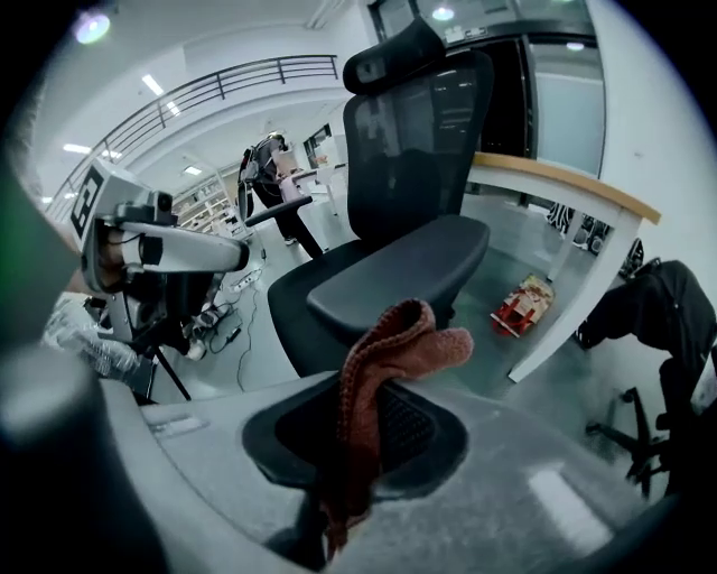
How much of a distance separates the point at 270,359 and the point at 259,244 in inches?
87.10

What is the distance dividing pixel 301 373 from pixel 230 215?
438.4 centimetres

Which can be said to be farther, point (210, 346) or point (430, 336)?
point (210, 346)

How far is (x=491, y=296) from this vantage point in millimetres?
876

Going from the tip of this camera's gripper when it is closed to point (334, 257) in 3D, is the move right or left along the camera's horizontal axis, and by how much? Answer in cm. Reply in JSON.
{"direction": "left", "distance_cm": 9.0}

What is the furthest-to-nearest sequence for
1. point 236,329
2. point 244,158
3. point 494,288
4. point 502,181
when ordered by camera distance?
point 244,158
point 236,329
point 494,288
point 502,181

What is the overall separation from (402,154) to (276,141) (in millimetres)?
1741

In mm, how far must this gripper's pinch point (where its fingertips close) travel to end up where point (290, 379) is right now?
851

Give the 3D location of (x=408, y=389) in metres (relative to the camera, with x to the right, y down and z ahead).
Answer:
(0.024, 0.049, 0.075)

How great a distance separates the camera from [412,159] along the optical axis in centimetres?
35.9

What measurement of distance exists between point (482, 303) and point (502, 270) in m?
0.40

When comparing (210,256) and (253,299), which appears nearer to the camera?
(210,256)

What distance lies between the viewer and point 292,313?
460 millimetres

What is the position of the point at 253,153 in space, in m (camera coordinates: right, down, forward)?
(-1.017, -1.318, 1.203)

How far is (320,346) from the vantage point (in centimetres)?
36.7

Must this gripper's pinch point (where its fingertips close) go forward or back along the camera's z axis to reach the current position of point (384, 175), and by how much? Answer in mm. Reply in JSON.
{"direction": "forward", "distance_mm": 338}

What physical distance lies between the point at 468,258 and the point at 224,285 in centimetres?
229.1

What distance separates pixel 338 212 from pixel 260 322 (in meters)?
2.26

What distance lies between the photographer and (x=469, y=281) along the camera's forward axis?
0.99 m

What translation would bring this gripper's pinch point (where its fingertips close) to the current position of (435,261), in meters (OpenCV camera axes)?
(0.074, -0.079, 0.037)

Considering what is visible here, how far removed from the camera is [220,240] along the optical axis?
9.8cm

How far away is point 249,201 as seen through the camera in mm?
1446

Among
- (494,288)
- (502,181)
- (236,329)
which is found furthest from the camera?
(236,329)

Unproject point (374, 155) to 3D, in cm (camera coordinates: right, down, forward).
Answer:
(4.5, -41.5, 44.0)

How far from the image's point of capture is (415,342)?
9.1 cm

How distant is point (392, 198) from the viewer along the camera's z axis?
45.8cm
